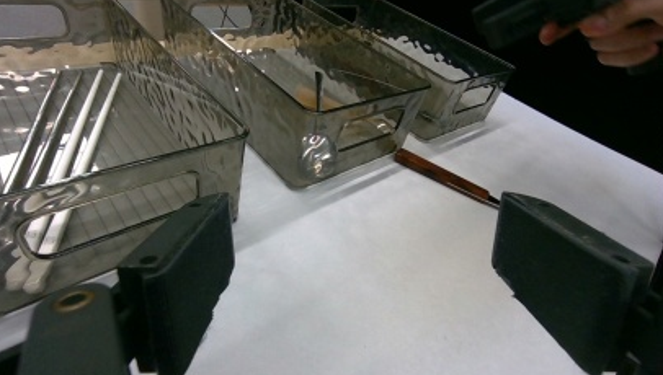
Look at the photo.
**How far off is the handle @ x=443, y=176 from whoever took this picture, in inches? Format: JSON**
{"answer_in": 13.7}

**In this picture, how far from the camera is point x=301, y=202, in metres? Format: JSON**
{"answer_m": 0.289}

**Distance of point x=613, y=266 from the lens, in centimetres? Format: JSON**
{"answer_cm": 6.4}

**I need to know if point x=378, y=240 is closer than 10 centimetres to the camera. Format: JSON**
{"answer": false}

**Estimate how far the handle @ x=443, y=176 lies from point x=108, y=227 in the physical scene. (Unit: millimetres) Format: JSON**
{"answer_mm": 283}

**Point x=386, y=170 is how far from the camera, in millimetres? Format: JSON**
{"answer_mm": 350}

